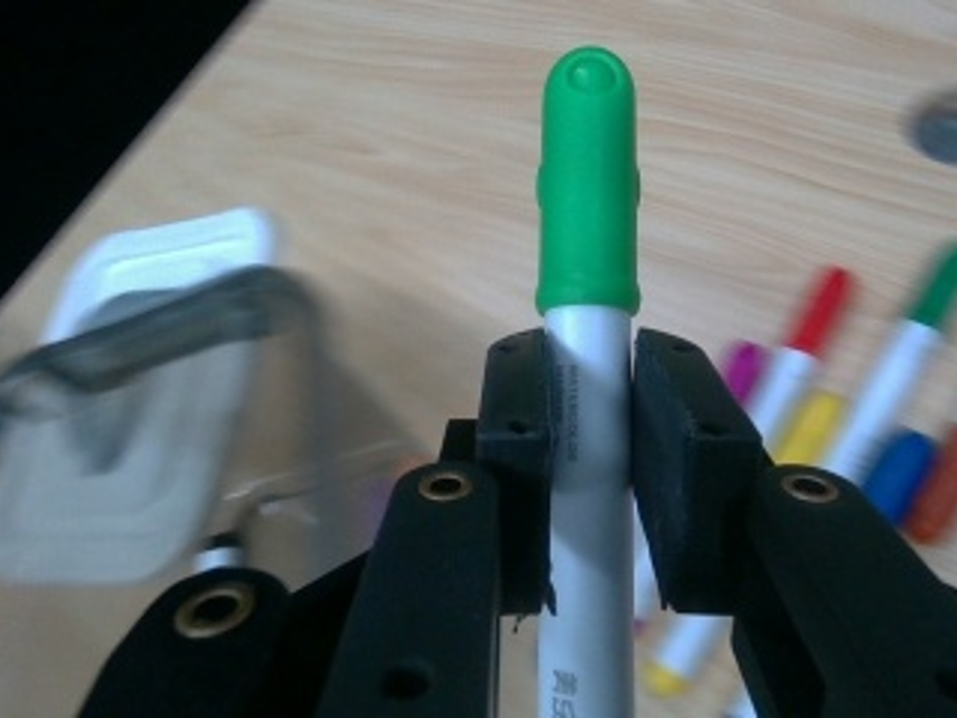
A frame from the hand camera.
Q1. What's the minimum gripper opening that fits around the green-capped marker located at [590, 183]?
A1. 1.6 cm.

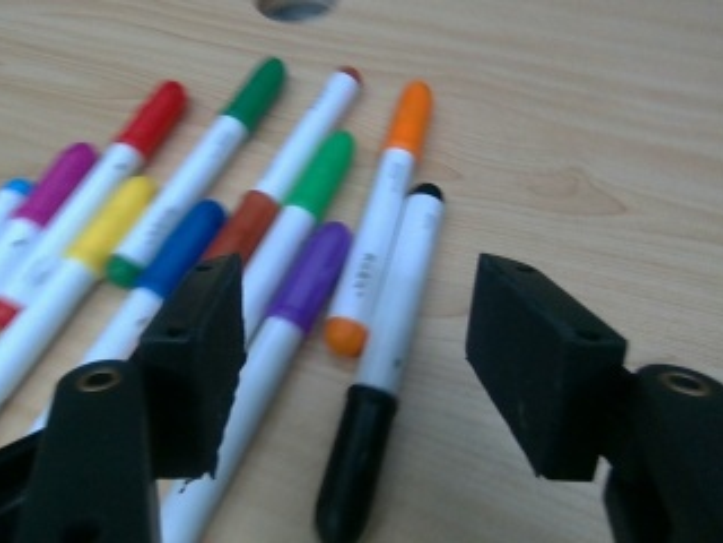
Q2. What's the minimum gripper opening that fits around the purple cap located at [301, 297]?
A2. 1.6 cm.

